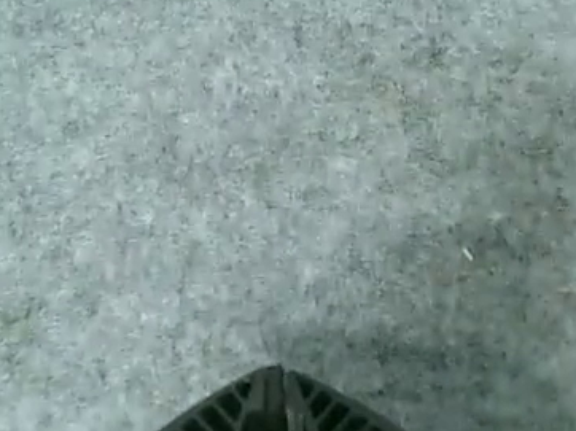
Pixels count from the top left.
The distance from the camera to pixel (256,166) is 17.7 cm.
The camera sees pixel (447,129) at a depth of 17.7 cm.
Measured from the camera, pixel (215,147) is 18.0 cm away.
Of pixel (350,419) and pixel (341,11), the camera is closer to pixel (350,419).
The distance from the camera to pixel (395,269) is 16.4 cm.
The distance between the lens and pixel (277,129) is 18.1 cm.
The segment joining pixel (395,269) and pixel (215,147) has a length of 5.4 cm.
